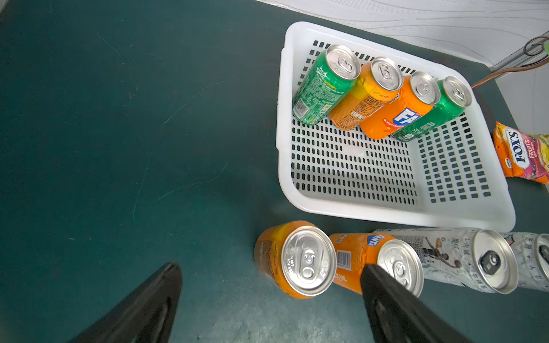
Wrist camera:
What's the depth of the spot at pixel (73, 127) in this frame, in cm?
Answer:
Somewhere near 26.2 centimeters.
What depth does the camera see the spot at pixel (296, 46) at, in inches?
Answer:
Somewhere near 11.5 inches.
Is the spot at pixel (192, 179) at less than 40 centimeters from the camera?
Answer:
yes
